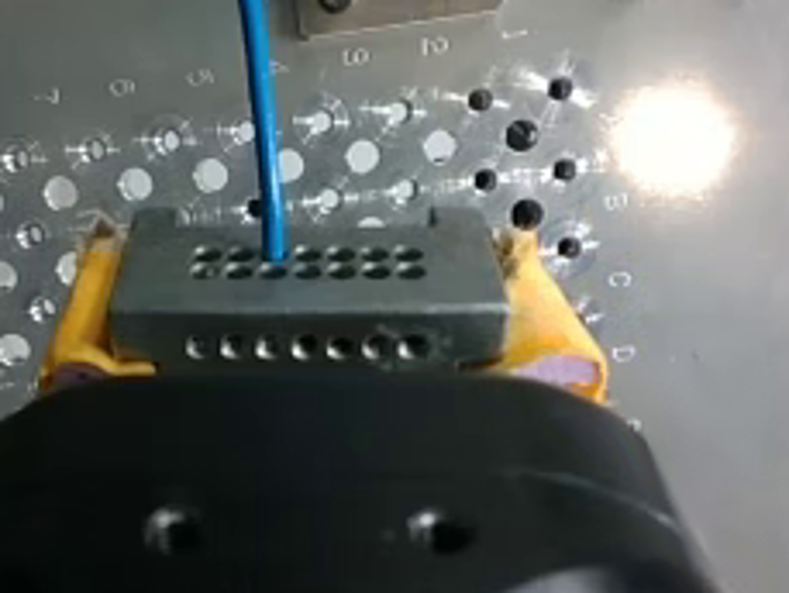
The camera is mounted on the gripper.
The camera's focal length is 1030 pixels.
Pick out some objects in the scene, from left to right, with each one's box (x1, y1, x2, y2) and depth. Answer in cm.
- black screw: [506, 121, 541, 152]; 26.3 cm
- black screw: [510, 200, 544, 231]; 26.9 cm

